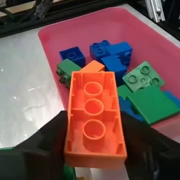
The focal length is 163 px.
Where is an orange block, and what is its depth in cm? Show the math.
Position in the image: (93, 118)
Endpoints: (67, 112), (120, 116)
Span in pixels = √((120 − 67)² + (116 − 112)²) = 53 px
Real span ≈ 3.1 cm
Depth = focal length × real span / span in pixels = 163 × 3.1 / 53 = 9.5 cm
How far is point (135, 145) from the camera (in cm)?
7.4
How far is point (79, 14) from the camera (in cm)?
36.6
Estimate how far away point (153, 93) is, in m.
0.136
